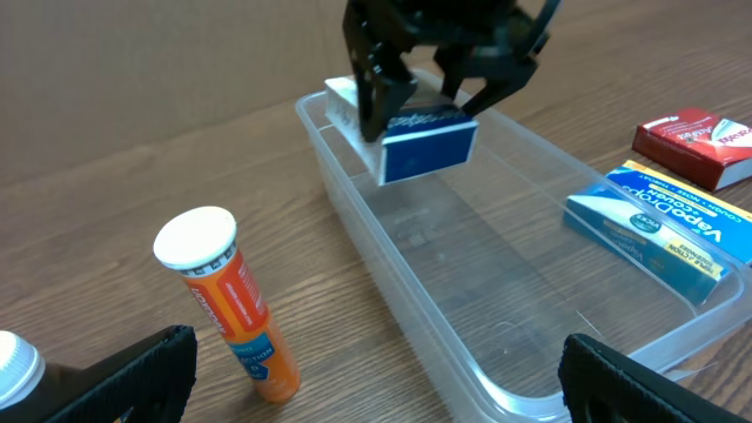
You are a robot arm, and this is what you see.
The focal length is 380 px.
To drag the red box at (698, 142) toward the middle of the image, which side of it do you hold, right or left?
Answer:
left
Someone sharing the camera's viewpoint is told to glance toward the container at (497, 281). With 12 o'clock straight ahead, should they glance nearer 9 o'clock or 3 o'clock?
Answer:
3 o'clock
